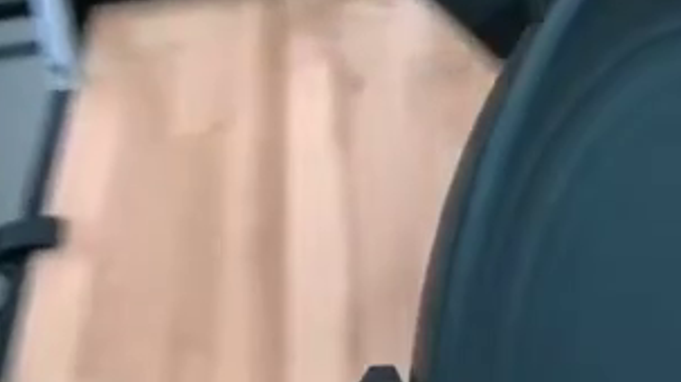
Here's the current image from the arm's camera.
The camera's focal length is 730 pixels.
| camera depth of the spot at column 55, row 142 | 587 millimeters |
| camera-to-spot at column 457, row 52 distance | 581 millimeters |
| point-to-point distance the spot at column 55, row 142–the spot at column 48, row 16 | 113 millimeters |
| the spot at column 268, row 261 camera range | 483 millimeters |
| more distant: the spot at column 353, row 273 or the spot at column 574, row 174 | the spot at column 353, row 273 |
